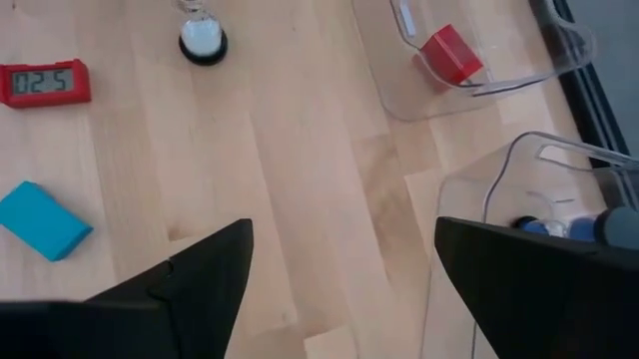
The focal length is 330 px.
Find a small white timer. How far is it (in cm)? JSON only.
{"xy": [203, 36], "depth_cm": 30.0}
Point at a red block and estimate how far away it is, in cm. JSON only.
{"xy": [453, 60], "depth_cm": 31.9}
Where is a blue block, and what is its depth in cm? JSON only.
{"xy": [34, 217], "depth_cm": 25.5}
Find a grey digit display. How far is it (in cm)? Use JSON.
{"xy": [52, 80], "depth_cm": 28.0}
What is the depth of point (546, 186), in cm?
37.0
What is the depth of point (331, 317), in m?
0.301
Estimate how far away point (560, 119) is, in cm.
39.1
